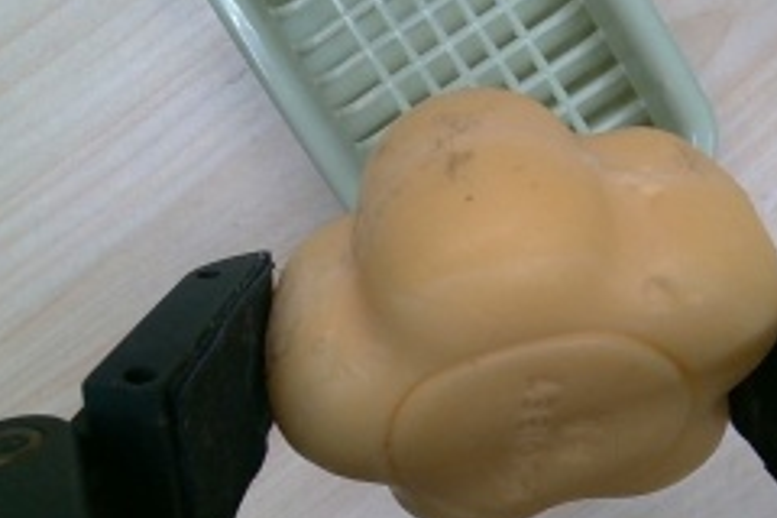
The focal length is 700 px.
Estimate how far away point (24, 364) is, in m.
0.21
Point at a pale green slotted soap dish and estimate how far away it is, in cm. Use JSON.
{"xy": [451, 27], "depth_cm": 18.2}
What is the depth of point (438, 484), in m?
0.08
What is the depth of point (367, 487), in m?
0.21
